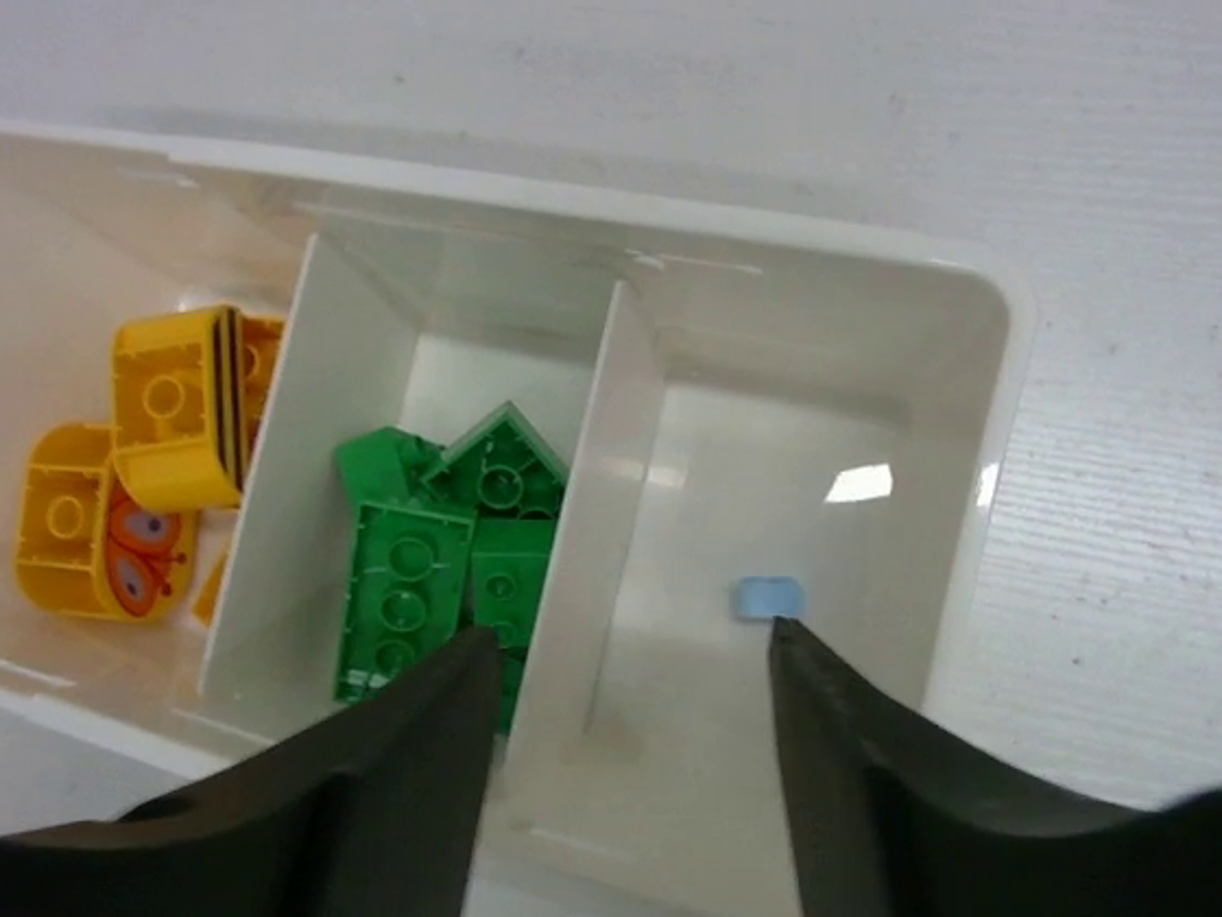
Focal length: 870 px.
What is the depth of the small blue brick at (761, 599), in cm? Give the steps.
Actual size ≈ 2.0 cm
Endpoints: (734, 599), (804, 599)
Size in pixels = 804 − 734 = 70 px
Distance = focal length × actual size / size in pixels = 870 × 2.0 / 70 = 24.9 cm
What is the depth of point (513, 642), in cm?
23.8
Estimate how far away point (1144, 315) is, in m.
0.24
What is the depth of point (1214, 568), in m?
0.23
